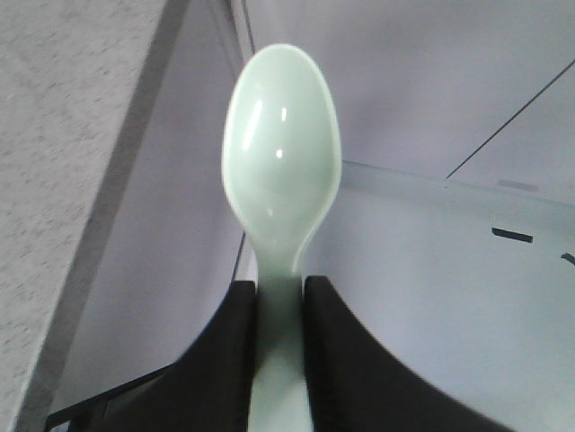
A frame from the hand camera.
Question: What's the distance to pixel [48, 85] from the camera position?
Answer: 13.4 inches

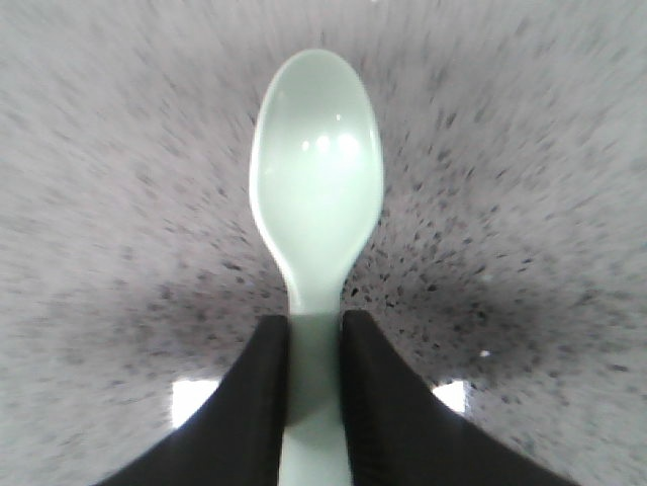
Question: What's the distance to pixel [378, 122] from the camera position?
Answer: 6.7 inches

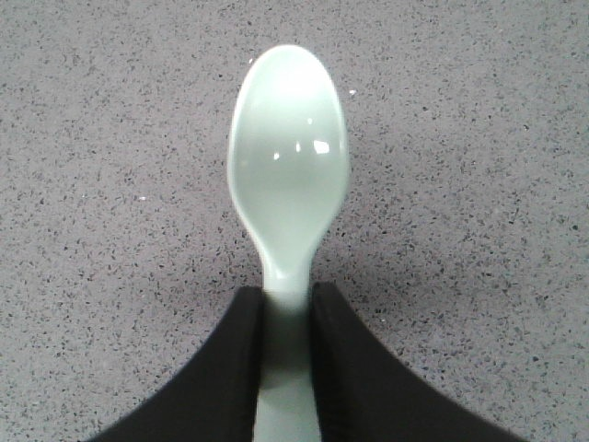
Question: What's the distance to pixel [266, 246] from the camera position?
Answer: 4.8 inches

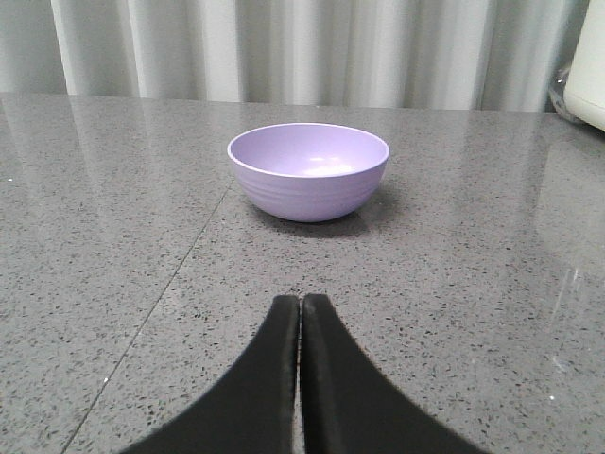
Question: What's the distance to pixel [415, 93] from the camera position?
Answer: 29.7 inches

